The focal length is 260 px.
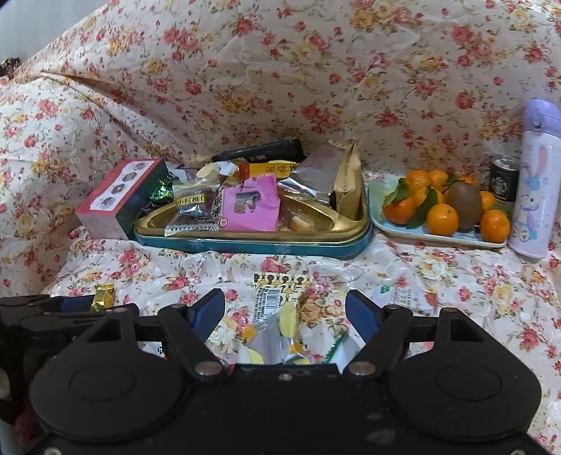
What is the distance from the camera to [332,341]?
198 millimetres

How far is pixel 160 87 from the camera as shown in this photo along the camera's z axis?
33.0 centimetres

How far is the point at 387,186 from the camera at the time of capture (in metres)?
0.361

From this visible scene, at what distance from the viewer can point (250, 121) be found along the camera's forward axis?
1.248 ft

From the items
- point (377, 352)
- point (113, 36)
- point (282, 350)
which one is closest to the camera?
point (377, 352)

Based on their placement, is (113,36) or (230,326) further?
(113,36)

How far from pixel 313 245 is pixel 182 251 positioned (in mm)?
150

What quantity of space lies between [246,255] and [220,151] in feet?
0.807

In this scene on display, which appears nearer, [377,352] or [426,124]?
[377,352]

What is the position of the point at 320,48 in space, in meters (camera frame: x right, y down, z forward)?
(0.040, -0.221, 0.263)

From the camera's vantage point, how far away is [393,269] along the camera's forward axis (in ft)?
0.780

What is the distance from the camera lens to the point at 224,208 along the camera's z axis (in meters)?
0.293

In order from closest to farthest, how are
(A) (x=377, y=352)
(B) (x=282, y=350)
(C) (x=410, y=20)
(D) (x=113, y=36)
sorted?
(A) (x=377, y=352) → (B) (x=282, y=350) → (C) (x=410, y=20) → (D) (x=113, y=36)

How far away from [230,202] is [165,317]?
0.225 m

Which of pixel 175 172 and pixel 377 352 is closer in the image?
pixel 377 352

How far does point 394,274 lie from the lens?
0.769ft

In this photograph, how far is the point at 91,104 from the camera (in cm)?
33.0

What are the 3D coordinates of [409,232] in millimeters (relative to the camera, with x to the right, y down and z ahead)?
(140, 3, 280)

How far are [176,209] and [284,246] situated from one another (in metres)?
0.155

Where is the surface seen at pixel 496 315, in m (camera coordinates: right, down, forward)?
(0.199, 0.083, 0.181)

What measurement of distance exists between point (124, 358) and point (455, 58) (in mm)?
376

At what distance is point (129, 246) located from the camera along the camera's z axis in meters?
0.308

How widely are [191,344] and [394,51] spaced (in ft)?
1.103
